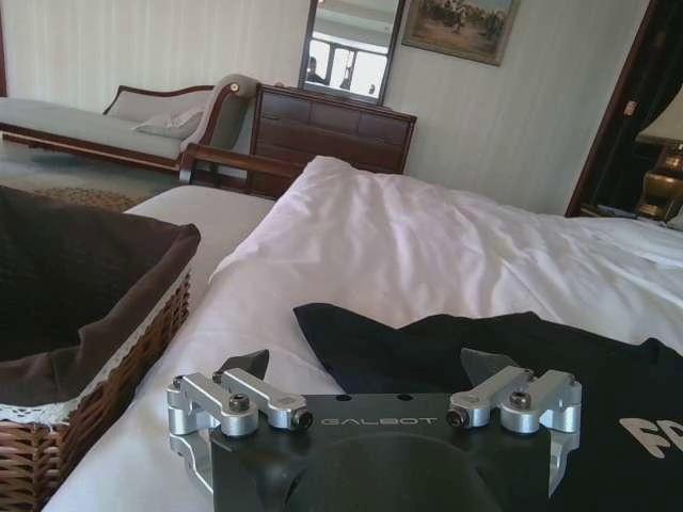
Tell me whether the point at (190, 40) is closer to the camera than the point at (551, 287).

No.

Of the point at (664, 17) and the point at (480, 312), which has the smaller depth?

point at (480, 312)

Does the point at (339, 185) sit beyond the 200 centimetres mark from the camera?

No.

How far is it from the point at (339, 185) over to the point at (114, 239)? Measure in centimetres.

74.7

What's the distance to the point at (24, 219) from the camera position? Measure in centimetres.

50.5

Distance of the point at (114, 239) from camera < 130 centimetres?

Yes.

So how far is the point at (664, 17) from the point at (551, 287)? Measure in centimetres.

351.1

